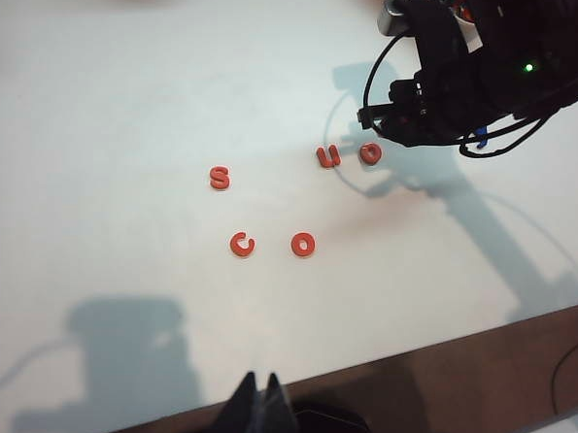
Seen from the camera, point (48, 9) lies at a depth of 48.4 cm.
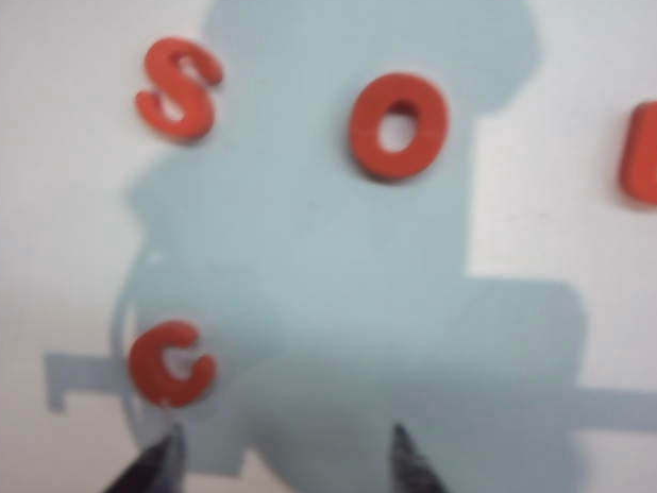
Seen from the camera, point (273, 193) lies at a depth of 12.7 cm.
